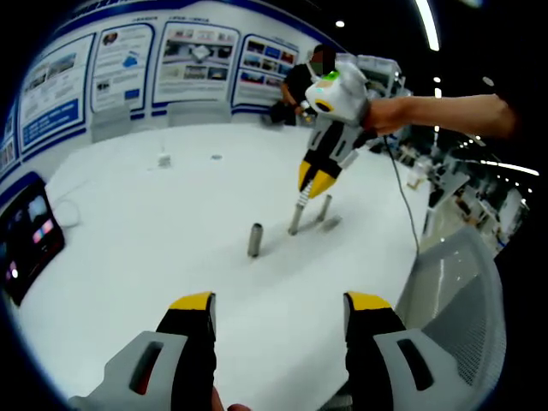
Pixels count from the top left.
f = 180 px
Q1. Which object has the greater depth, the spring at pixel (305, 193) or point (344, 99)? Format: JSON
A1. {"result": "spring at pixel (305, 193)"}

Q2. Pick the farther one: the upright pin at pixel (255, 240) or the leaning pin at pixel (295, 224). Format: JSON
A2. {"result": "leaning pin"}

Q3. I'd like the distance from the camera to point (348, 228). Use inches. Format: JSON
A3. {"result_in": 14.4}

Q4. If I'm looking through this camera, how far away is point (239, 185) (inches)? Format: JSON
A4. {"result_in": 16.6}

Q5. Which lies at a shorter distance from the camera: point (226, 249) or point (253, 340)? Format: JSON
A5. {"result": "point (253, 340)"}

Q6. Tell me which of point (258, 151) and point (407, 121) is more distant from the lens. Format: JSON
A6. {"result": "point (258, 151)"}

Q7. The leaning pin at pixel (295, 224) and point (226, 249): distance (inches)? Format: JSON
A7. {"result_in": 4.8}

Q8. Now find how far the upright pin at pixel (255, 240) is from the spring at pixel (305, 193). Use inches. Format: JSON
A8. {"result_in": 4.2}

